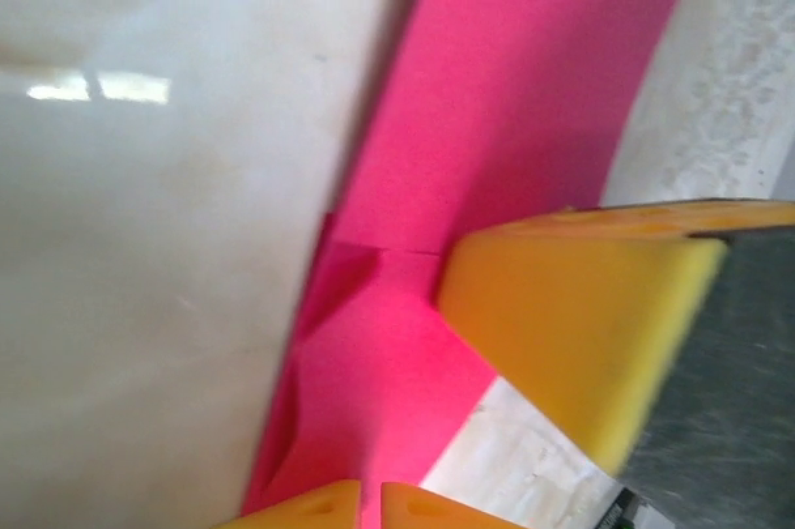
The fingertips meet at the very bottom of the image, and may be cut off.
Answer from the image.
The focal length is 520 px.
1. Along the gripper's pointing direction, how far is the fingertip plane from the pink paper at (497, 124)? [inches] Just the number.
1.0
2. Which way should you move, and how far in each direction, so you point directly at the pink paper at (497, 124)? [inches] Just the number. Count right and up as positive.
[0.8, 2.5]
